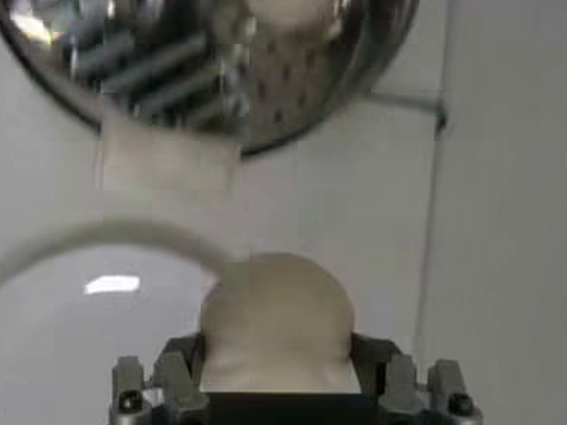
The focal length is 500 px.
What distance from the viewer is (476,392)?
0.474m

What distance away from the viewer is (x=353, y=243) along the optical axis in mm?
551

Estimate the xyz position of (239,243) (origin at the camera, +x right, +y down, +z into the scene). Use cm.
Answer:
(-4.6, 3.2, 50.7)

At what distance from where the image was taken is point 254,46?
1.266 ft

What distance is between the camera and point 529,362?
0.427 meters

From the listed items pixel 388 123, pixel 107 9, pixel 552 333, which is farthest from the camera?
pixel 388 123

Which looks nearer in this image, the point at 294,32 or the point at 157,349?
the point at 294,32

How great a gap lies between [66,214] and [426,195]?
1.287 ft

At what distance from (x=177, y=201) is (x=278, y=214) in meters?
0.107

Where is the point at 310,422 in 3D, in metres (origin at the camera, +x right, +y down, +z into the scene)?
(0.008, 0.063, 0.147)

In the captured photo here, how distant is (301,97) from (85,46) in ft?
0.532

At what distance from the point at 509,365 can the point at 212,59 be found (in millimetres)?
363

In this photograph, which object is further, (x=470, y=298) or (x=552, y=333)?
(x=470, y=298)

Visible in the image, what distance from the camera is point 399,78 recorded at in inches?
23.21

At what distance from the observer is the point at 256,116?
383 millimetres

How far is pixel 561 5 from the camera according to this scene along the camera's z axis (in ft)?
1.566

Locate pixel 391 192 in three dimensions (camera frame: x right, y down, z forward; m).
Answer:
(0.121, -0.023, 0.572)

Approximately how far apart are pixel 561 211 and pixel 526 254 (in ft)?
0.158

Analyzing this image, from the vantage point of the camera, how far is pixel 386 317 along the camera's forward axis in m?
0.557

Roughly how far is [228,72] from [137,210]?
173mm

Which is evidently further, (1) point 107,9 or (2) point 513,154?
(2) point 513,154

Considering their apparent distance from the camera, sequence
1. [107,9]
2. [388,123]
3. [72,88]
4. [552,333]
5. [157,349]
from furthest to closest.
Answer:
[388,123] > [157,349] > [552,333] > [107,9] > [72,88]

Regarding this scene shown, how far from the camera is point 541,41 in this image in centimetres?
49.1
